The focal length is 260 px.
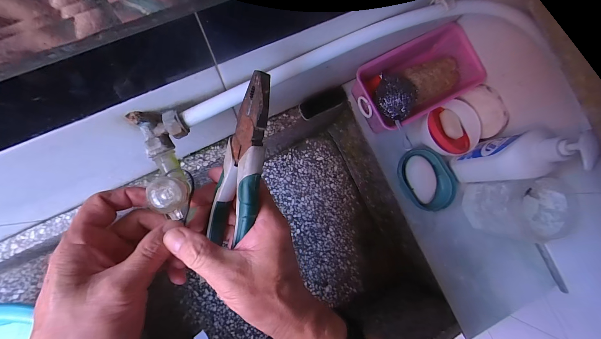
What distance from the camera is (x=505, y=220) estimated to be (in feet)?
1.264

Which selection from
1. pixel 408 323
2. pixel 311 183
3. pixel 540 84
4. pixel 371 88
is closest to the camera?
pixel 540 84

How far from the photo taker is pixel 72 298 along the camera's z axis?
0.544 ft

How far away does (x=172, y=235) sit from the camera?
198 mm

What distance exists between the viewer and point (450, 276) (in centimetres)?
45.8

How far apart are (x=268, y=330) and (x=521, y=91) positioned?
45.3 cm

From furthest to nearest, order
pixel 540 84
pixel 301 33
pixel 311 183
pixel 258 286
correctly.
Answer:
pixel 311 183
pixel 540 84
pixel 301 33
pixel 258 286

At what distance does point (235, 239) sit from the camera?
21.1 centimetres

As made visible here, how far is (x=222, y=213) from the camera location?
0.234m

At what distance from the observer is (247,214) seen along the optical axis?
0.685ft

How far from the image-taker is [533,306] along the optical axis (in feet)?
1.797

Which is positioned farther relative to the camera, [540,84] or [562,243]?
[562,243]

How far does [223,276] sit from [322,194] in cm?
48.5

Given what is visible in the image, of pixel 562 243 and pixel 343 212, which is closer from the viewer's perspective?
pixel 562 243

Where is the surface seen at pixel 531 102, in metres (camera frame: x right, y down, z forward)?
(0.317, -0.092, 0.352)

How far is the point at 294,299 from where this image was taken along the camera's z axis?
0.205 m

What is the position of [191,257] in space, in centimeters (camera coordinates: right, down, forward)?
(-8.1, 6.5, 19.1)

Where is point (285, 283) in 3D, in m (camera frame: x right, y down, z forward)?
(-0.012, 0.091, 0.204)

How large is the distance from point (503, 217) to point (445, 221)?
0.090 m

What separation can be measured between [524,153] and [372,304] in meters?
0.496

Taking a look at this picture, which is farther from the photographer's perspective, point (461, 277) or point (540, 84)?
point (461, 277)

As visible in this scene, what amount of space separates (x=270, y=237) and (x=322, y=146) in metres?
0.488

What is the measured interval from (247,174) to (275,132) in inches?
10.07
